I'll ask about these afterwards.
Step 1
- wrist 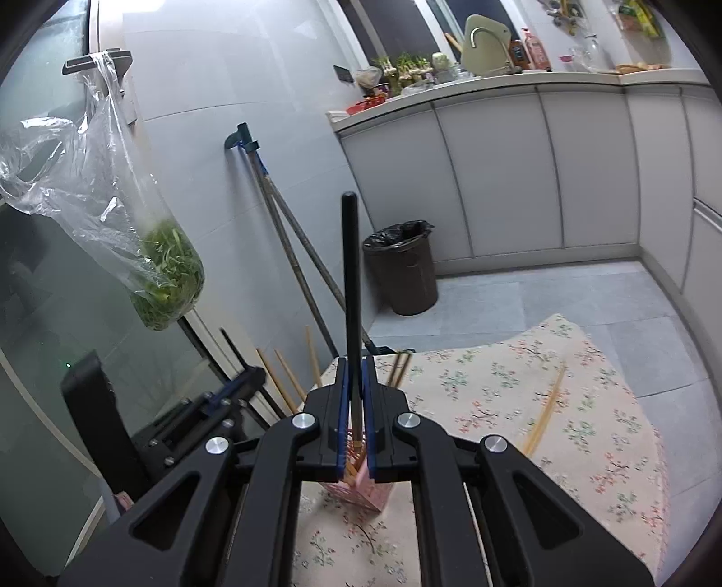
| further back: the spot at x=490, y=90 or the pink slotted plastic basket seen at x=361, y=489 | The spot at x=490, y=90 |
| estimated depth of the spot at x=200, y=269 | 9.9 in |
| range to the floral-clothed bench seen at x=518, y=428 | 11.4 in |
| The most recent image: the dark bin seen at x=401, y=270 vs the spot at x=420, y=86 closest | The dark bin seen at x=401, y=270 |
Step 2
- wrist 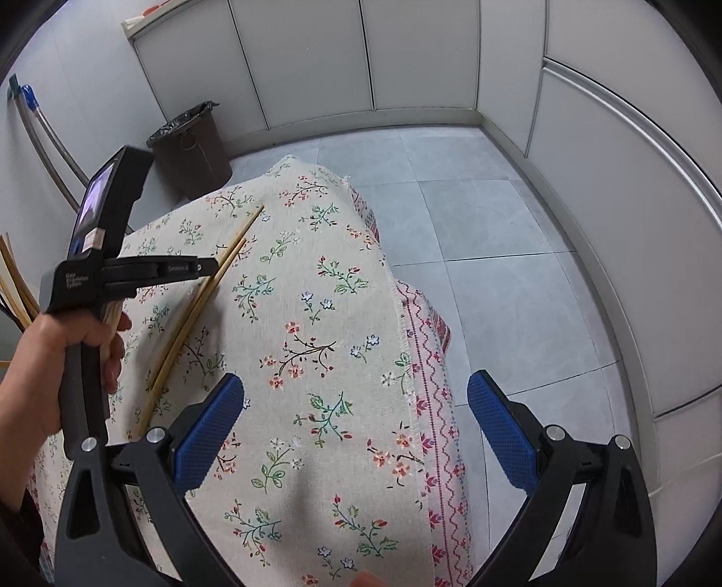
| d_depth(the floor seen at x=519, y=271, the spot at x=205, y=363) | 12.4 in |
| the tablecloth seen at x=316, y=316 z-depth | 8.7 in |
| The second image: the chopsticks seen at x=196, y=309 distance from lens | 9.6 in |
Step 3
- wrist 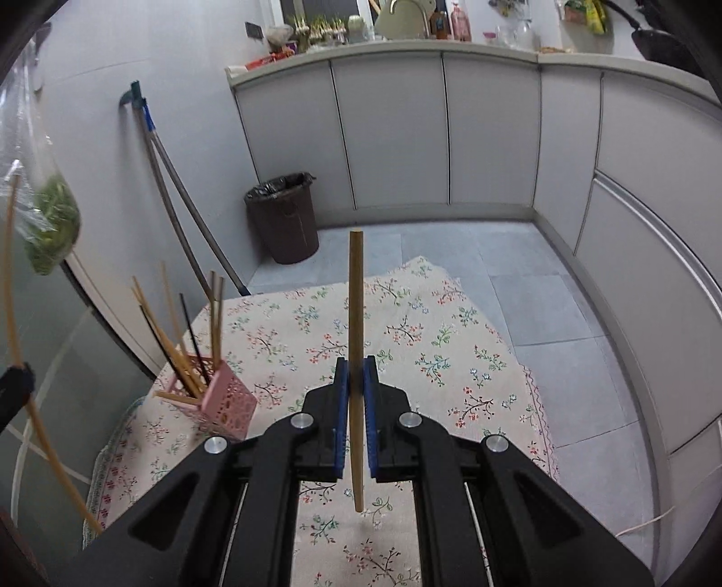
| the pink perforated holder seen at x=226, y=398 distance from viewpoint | 11.4 in |
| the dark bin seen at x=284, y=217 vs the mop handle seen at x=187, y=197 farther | The dark bin |
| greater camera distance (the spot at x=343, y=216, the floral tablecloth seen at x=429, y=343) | The spot at x=343, y=216 |
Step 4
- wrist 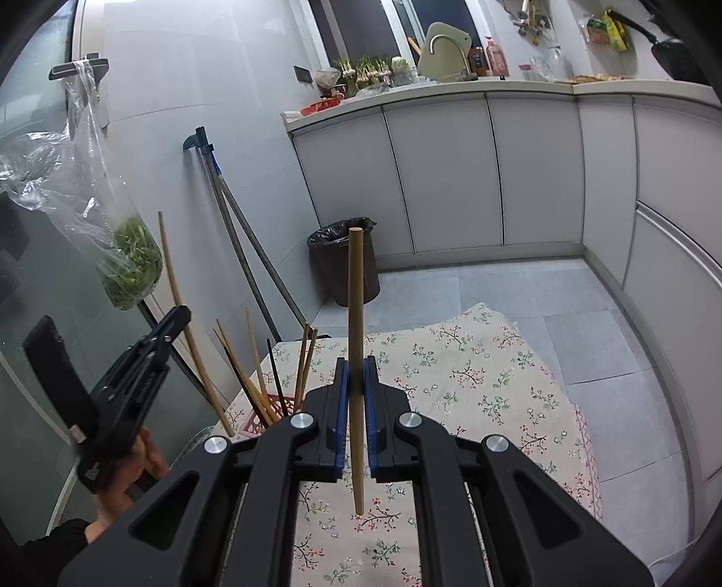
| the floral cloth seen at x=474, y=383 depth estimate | 15.2 in |
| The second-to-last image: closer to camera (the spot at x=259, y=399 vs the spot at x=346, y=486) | The spot at x=346, y=486 |
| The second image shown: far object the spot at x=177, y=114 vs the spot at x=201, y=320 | The spot at x=177, y=114 |
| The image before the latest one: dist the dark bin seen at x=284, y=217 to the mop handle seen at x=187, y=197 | 16.6 in |
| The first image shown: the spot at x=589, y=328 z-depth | 25.0 in |
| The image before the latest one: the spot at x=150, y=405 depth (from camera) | 13.9 in |
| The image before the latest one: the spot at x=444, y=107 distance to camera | 31.9 in |
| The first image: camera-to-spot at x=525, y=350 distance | 14.9 in |
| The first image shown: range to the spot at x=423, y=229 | 38.6 in |
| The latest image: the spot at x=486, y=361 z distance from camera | 16.2 in |
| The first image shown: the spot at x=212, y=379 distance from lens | 15.3 in |
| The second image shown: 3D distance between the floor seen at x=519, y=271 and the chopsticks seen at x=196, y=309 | 23.4 in |
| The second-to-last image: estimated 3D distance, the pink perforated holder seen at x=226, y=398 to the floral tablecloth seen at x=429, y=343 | 10.9 in |
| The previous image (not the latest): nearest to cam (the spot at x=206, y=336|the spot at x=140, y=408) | The spot at x=140, y=408 |
